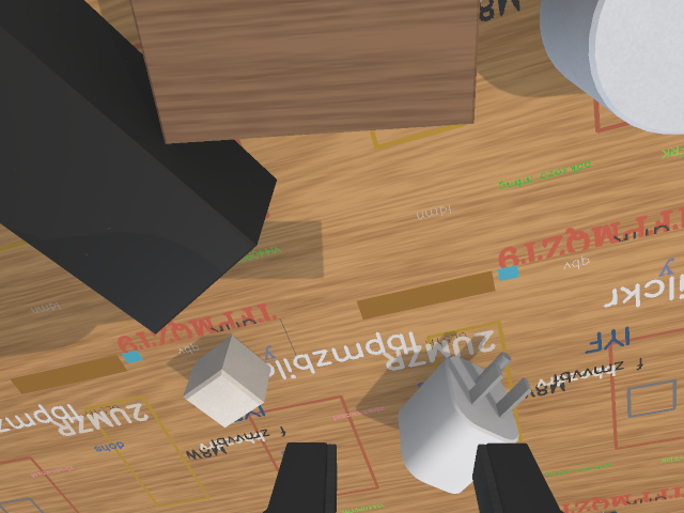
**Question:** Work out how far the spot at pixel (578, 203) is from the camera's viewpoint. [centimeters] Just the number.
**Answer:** 18.8

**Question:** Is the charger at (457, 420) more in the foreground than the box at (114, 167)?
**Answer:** no

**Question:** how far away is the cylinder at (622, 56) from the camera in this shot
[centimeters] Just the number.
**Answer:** 12.4

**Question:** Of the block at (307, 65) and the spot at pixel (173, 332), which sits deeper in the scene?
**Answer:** spot at pixel (173, 332)

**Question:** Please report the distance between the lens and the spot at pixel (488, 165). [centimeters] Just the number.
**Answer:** 18.1

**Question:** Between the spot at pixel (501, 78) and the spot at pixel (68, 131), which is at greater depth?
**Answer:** spot at pixel (501, 78)

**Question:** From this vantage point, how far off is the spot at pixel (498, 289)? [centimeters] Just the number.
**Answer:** 20.7

